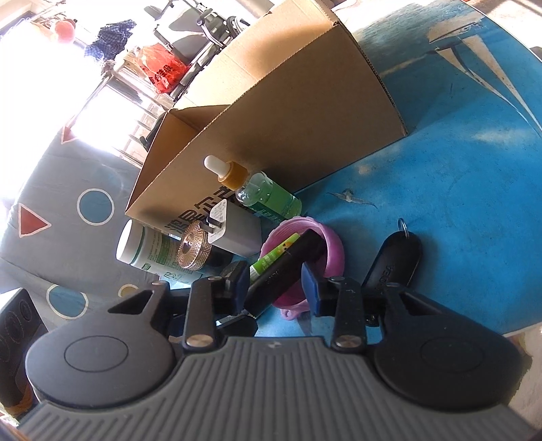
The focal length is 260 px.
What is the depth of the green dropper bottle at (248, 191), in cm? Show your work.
Physical size ≈ 3.3 cm
Edge pixels: (240, 202), (263, 172)
Size in pixels = √((263 − 240)² + (202 − 172)²) = 38 px
Distance from the camera = focal length × physical size ÷ size in pixels = 260 × 3.3 ÷ 38 = 22.6 cm
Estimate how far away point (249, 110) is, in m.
0.179
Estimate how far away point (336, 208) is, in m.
0.227
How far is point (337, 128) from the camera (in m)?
0.197
